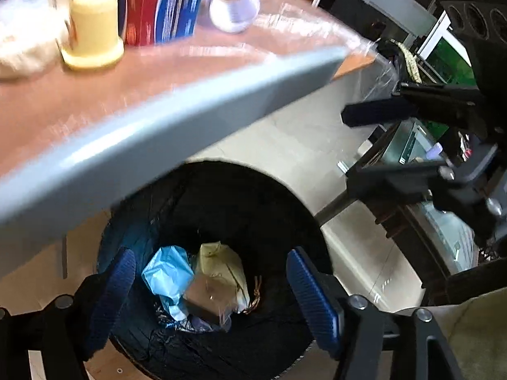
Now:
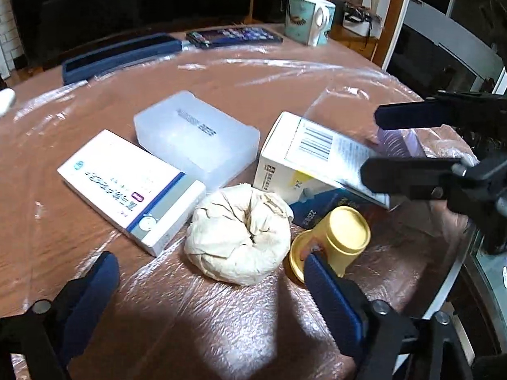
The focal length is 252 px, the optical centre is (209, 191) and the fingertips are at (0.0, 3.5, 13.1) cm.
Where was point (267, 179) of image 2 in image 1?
[55, 3]
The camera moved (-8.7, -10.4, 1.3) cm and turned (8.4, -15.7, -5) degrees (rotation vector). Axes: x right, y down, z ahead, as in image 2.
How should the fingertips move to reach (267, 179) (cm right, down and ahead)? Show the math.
In image 1: (55, 3)
Lens distortion: too large to triangulate
Depth ≈ 13.3 cm
Right of the camera = (x − centre x) × depth ÷ focal length = (267 − 209) × 13.3 ÷ 252 = 3.1 cm
Down from the camera = (y − centre y) × depth ÷ focal length = (179 − 191) × 13.3 ÷ 252 = -0.6 cm
From the fingertips = (right, down, depth) − fingertips = (3.1, -0.6, 13.3) − (0.0, 3.5, 13.1) = (3.1, -4.1, 0.2) cm
Is that point where the fingertips would close? no
